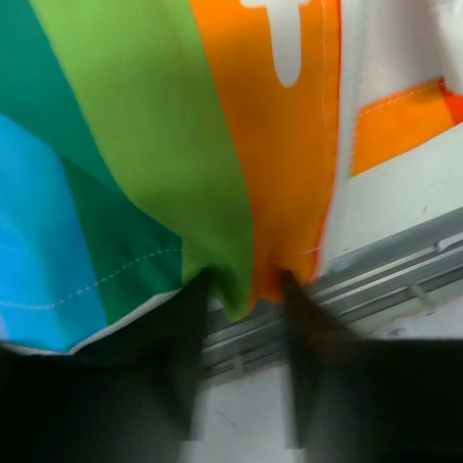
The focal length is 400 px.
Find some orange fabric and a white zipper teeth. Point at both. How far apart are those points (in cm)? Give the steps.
Orange fabric: at (404, 120), depth ≈ 13.6 cm
White zipper teeth: at (343, 157), depth ≈ 13.7 cm
Difference in the image plane ≈ 2.5 cm
Depth difference = 13.7 − 13.6 = 0.1 cm
Distance = √(difference in the image plane² + depth difference²) = √(2.5² + 0.1²) = 2.5 cm
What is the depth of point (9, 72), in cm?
10.2
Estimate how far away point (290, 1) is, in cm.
10.5
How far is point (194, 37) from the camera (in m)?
0.10
